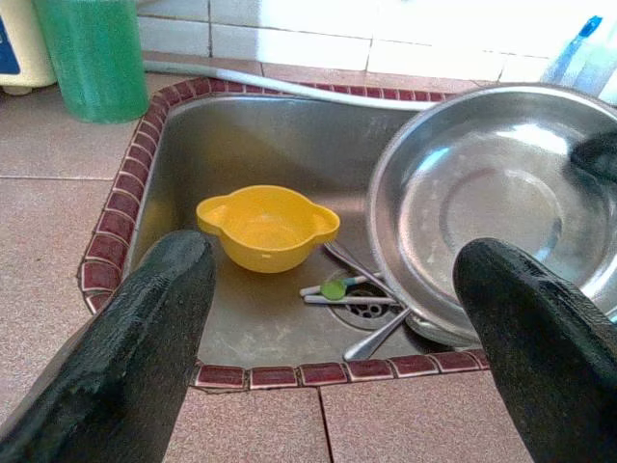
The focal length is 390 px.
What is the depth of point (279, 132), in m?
0.427
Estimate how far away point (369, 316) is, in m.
0.386
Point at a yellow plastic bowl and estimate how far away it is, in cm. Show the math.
Position in the image: (266, 226)
Endpoints: (209, 199), (311, 250)
Span in the image = sqrt((311 - 209)^2 + (250 - 199)^2) = 114 px
Physical span ≈ 11.8 cm
Depth = focal length * physical span / span in the image = 390 * 11.8 / 114 = 40.4 cm
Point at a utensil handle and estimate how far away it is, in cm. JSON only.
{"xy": [362, 349], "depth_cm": 35.6}
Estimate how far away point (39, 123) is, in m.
0.280
